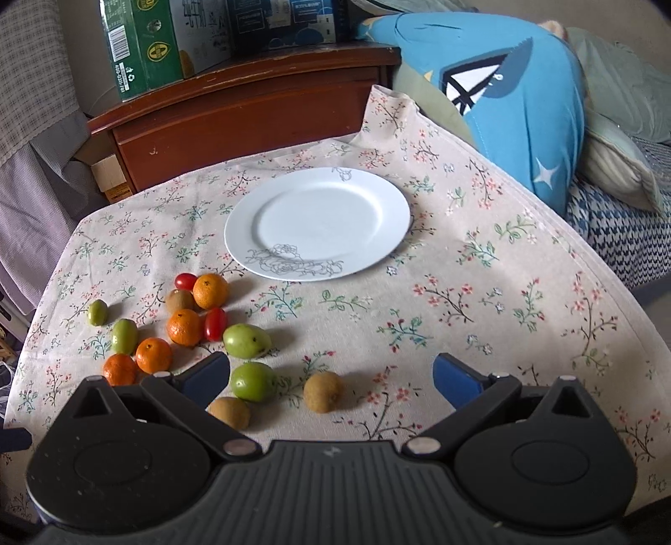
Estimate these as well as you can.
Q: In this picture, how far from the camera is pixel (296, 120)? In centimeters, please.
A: Estimated at 43.4 centimeters.
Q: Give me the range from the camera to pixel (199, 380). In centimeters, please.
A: Looks like 10.1 centimeters.
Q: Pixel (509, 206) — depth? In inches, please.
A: Depth: 9.4 inches.
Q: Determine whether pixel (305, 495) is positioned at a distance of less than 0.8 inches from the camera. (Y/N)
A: N
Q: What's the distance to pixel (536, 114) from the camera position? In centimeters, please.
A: Roughly 17.9 centimeters from the viewpoint.
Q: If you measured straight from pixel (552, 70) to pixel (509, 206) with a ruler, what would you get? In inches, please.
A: Around 5.1 inches.
